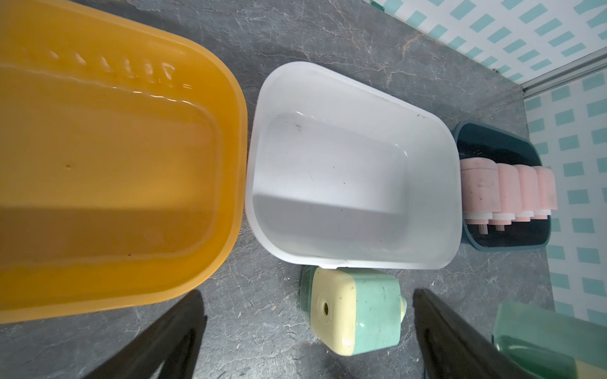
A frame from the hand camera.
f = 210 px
Q1. Can you tell me how I should move the hand, sideways, vertically and forward or back, to get to the yellow bin at (x=123, y=108)?
A1. left: 15.5 cm, up: 6.1 cm, forward: 12.5 cm

